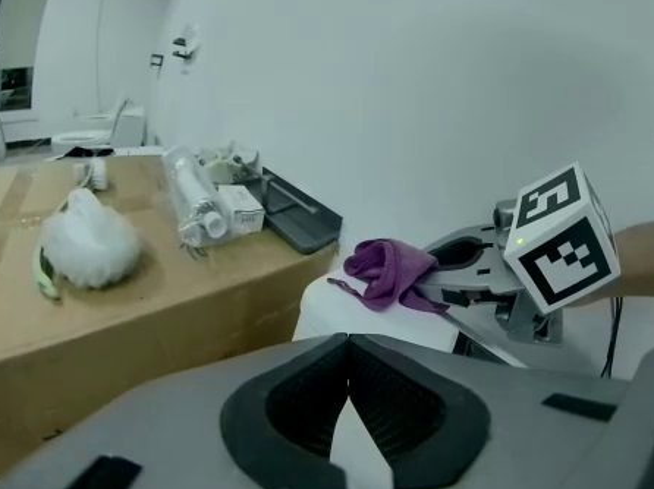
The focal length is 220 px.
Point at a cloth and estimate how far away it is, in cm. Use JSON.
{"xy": [392, 267], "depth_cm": 19.9}
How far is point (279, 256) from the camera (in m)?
0.367
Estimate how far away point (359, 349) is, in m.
0.092
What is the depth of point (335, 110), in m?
0.413
